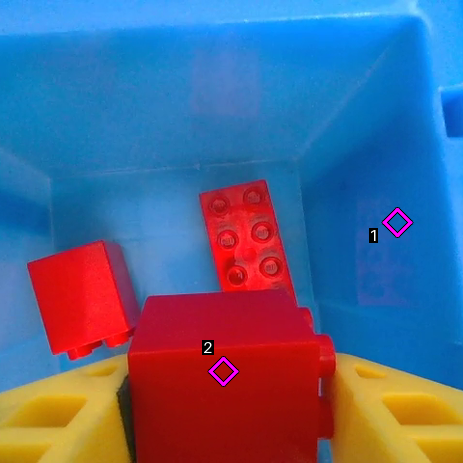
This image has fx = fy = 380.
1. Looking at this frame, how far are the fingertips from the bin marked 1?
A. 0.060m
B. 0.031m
A
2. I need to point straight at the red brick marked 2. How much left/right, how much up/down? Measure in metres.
0.002m left, then 0.015m up
